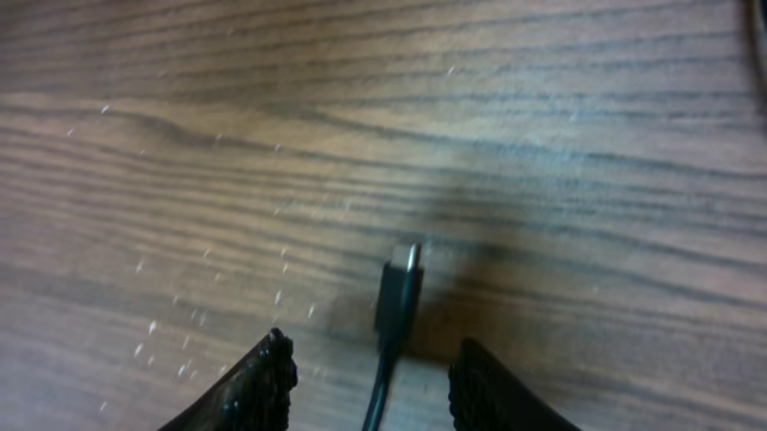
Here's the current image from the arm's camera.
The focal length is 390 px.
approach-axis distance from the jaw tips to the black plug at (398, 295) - 2.9 centimeters
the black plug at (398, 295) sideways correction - Right 0.6 centimeters
